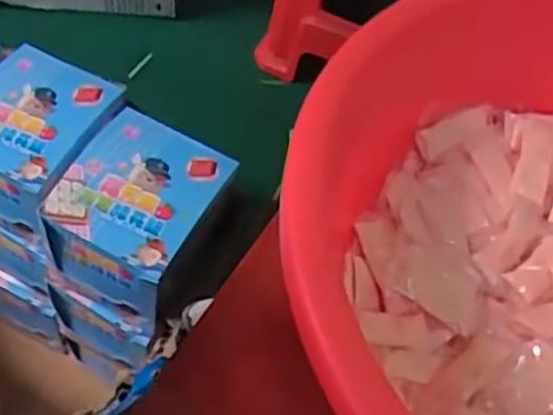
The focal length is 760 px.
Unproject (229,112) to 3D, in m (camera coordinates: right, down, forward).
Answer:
(-0.086, -0.173, 1.373)

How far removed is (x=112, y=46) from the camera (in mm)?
1376

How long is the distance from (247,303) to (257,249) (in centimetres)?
2.8

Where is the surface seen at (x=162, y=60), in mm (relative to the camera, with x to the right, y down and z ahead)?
(-209, -269, 1365)

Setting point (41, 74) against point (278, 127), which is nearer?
point (41, 74)

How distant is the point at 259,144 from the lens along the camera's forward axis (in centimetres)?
139.0

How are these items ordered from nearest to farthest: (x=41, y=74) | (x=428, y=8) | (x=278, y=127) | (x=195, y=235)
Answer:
1. (x=428, y=8)
2. (x=195, y=235)
3. (x=41, y=74)
4. (x=278, y=127)

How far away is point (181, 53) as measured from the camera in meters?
1.343

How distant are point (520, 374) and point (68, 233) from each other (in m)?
0.484

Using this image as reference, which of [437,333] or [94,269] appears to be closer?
[437,333]

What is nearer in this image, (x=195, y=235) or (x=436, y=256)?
(x=436, y=256)

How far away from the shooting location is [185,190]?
0.759 m

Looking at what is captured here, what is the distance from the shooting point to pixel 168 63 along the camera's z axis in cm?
136.2

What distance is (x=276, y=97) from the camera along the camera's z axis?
1318mm

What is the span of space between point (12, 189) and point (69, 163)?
6.8cm

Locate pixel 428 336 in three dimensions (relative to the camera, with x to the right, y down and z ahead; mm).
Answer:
(74, 63, 382)

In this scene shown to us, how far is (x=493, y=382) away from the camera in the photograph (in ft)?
1.192

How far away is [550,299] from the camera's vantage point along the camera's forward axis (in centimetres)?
38.8

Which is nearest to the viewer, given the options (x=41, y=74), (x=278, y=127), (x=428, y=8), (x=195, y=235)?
(x=428, y=8)

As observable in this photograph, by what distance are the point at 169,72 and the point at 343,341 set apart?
3.776ft

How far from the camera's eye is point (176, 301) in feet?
2.614

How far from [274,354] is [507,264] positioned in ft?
0.414

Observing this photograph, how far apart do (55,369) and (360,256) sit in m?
0.768
